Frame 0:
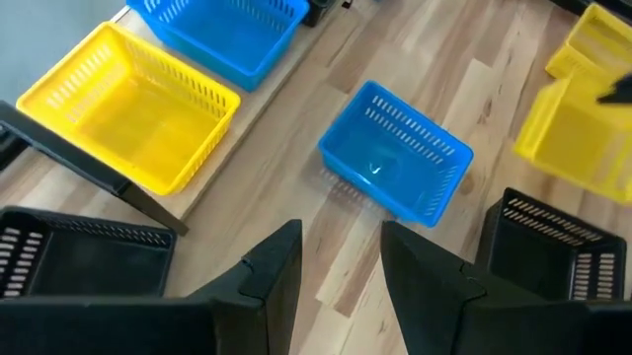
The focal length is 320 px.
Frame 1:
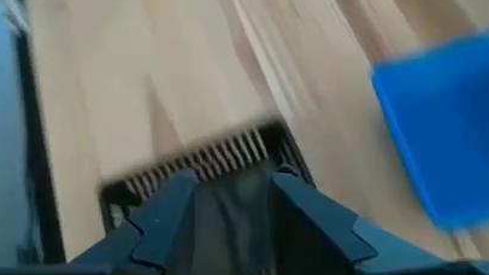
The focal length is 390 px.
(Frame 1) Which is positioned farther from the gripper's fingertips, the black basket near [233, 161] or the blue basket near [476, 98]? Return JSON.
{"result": "blue basket"}
